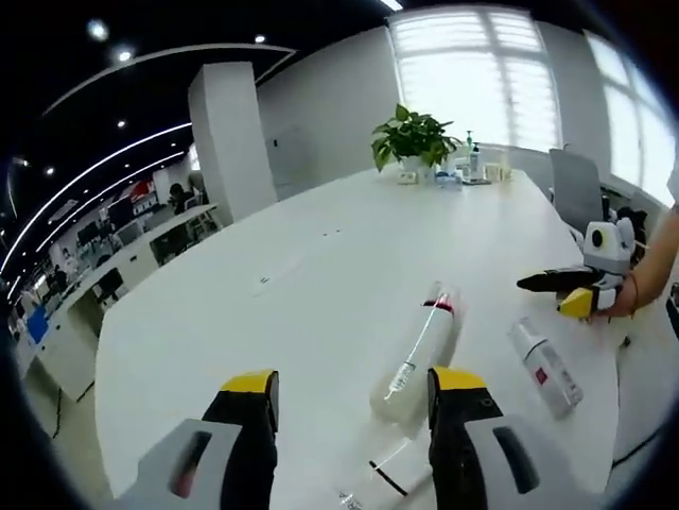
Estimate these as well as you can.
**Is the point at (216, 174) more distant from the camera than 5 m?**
no

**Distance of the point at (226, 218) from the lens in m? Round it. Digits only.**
2.4

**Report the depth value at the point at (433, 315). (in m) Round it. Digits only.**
0.2

